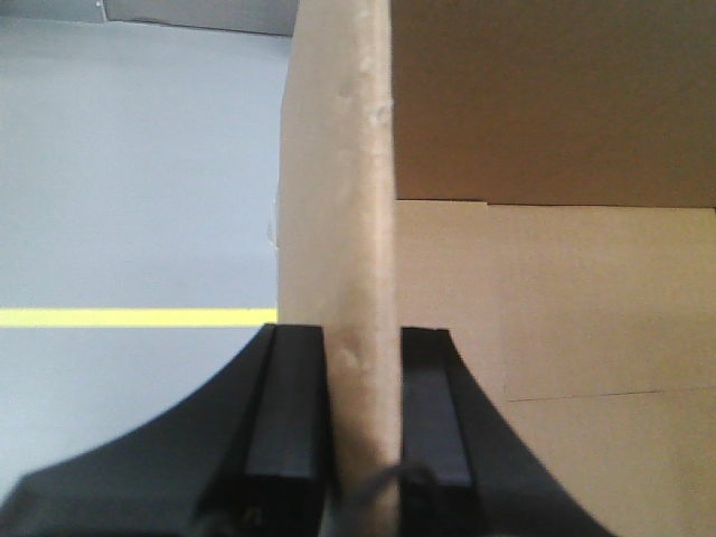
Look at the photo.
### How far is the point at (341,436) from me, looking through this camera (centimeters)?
8.6 centimeters.

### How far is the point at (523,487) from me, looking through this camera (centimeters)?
6.5 centimeters.

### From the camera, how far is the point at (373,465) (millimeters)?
78 millimeters.

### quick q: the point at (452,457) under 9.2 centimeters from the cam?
Yes.

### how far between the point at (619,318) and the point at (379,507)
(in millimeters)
337 millimeters.

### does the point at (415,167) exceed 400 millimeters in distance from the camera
No.

